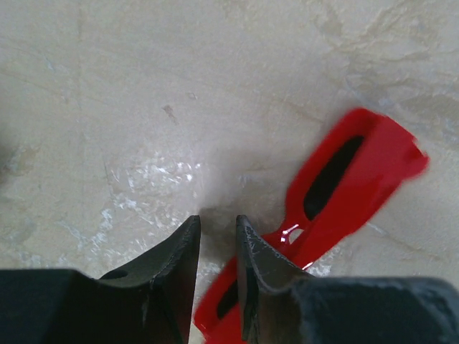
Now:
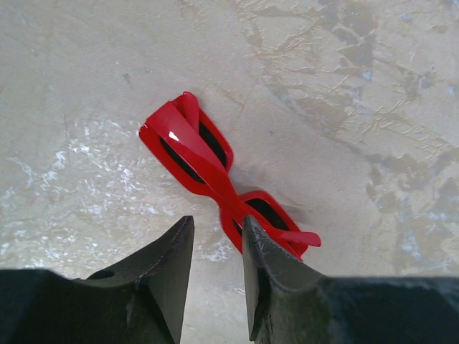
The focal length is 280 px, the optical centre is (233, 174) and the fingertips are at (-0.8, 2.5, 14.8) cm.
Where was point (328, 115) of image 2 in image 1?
[455, 117]
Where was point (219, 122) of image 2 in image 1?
[292, 151]
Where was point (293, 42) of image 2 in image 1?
[390, 18]
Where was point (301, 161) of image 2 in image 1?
[417, 189]
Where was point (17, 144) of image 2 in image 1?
[62, 206]
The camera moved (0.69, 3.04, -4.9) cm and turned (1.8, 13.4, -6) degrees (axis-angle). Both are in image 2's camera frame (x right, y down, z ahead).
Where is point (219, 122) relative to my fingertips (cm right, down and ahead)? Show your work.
Match in image 1: (292, 151)
Lens distortion: small
Without the rotation = (292, 151) rotated by (-1.8, -13.4, 6) degrees = (227, 163)
Shift in y = 163 - 122 = 41 px
Pixels from centre = 163 - 174 = -11 px
Depth = (focal length * move down - pixels from centre * move ahead) / shift = (280 * 3.04 - (-11) * (-4.9)) / 41 = (851.2 - 53.9) / 41 = 797.3 / 41 = 19.4 cm
Right of the camera = (x - centre x) * depth / focal length = (219 - 233) * 19.4 / 280 = -1.0 cm
Down from the camera = (y - centre y) * depth / focal length = (122 - 174) * 19.4 / 280 = -3.6 cm
From the fingertips = (right, down, depth) - fingertips = (-1.0, -3.6, 19.4) - (-0.8, 2.5, 14.8) = (-0.2, -6.1, 4.6) cm
Between the fingers? no
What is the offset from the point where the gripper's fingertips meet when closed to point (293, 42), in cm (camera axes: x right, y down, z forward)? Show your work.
Match in image 1: (390, 18)
Lens distortion: small
Without the rotation = (390, 18) rotated by (-1.8, -13.4, 6) degrees = (324, 56)
Shift in x = 324 - 293 = 31 px
Pixels from centre = 324 - 233 = 91 px
Depth = (focal length * move right - pixels from centre * move ahead) / shift = (280 * 0.69 - 91 * (-4.9)) / 31 = (193.2 - (-445.9)) / 31 = 639.1 / 31 = 20.6 cm
Right of the camera = (x - centre x) * depth / focal length = (293 - 233) * 20.6 / 280 = 4.4 cm
Down from the camera = (y - centre y) * depth / focal length = (42 - 174) * 20.6 / 280 = -9.7 cm
From the fingertips = (right, down, depth) - fingertips = (4.4, -9.7, 20.6) - (-0.8, 2.5, 14.8) = (5.2, -12.2, 5.8) cm
Between the fingers? no
